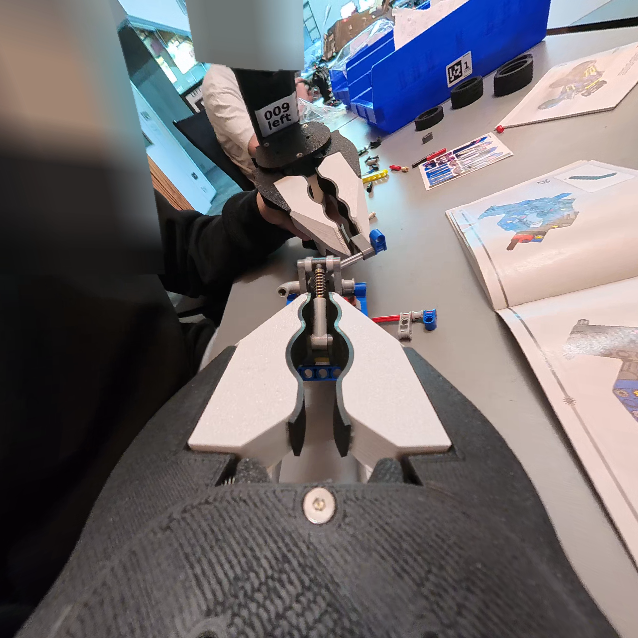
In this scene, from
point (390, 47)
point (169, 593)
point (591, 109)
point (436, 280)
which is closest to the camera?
point (169, 593)

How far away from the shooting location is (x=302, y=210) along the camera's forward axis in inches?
8.23

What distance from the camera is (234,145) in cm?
113.1

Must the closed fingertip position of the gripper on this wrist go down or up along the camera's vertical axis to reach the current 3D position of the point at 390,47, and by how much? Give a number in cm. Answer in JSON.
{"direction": "up", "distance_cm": 55.7}

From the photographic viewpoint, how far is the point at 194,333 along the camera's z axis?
0.386 m

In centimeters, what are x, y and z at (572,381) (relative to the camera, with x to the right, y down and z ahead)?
(11.6, 2.8, 12.2)

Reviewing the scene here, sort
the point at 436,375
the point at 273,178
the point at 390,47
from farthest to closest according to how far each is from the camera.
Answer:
the point at 390,47, the point at 273,178, the point at 436,375

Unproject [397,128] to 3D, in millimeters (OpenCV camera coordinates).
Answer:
(143, -346, 486)

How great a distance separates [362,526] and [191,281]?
0.456 meters

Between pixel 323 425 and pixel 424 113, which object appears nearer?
pixel 323 425

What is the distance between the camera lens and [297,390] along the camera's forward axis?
0.078 meters

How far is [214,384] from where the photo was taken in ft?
0.260

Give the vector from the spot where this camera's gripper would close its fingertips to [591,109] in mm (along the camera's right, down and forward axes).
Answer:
(259, -185, 102)

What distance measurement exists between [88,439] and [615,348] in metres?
0.344

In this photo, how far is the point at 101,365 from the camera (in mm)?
235

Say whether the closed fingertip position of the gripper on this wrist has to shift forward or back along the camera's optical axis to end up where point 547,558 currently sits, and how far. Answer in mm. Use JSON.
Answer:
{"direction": "back", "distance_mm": 106}

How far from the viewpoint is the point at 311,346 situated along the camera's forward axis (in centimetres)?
13.6

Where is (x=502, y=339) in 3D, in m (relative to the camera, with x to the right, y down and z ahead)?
(0.110, 0.012, 0.160)

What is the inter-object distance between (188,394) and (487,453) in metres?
0.078

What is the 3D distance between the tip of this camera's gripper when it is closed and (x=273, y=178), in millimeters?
142

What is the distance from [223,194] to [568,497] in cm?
532.5

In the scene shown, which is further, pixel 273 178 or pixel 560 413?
pixel 273 178

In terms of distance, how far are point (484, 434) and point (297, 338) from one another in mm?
64

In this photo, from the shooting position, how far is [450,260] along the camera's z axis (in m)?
0.221

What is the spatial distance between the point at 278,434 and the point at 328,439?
0.373 ft

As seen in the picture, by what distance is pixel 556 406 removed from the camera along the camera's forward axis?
12.0cm

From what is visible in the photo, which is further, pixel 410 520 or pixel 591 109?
pixel 591 109
